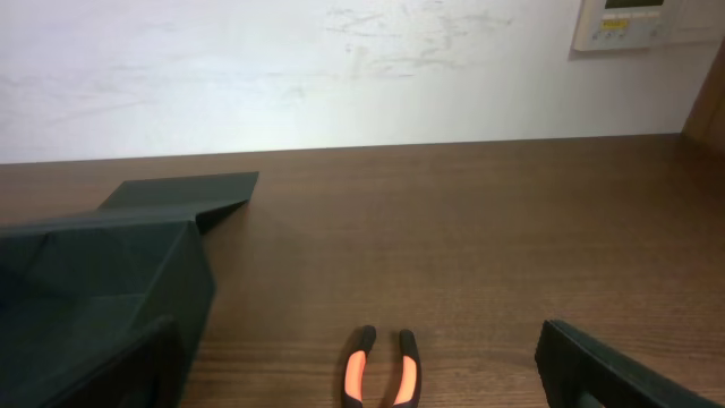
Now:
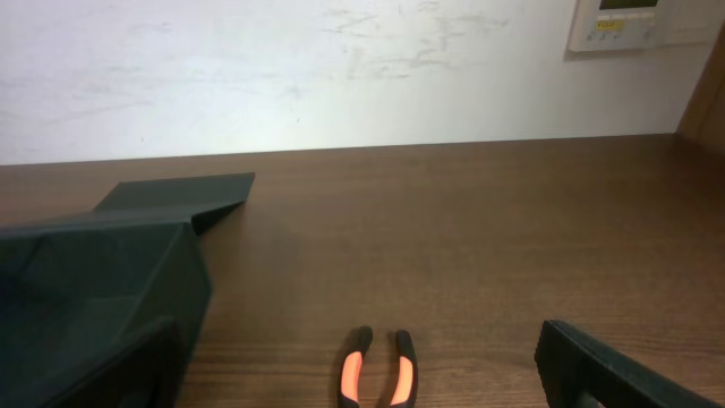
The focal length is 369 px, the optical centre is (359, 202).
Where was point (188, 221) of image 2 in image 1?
[192, 220]
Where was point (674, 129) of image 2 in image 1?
[680, 129]
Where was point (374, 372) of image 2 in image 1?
[377, 371]
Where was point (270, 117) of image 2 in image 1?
[273, 116]
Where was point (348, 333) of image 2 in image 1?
[351, 333]
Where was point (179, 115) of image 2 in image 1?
[183, 113]
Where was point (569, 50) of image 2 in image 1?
[574, 49]
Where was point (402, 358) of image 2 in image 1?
[406, 358]
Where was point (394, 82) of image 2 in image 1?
[398, 81]
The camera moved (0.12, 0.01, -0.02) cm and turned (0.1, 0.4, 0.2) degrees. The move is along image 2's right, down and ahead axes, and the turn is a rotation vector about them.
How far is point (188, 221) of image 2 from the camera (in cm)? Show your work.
In image 1: (192, 220)
Lens distortion: small
With the camera's turn undone = (192, 220) rotated by (-0.1, -0.4, -0.2) degrees = (189, 221)
Parallax in x = 189 - 188 = 1 px, too small to triangulate
Depth ≈ 30.8 cm
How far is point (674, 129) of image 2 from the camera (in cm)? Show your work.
In image 1: (680, 129)
Lens distortion: small
With the camera's turn undone = (680, 129) rotated by (-0.1, -0.4, -0.2) degrees = (675, 129)
Parallax in x = 675 - 674 = 1 px, too small to triangulate
Depth ≈ 62.0 cm
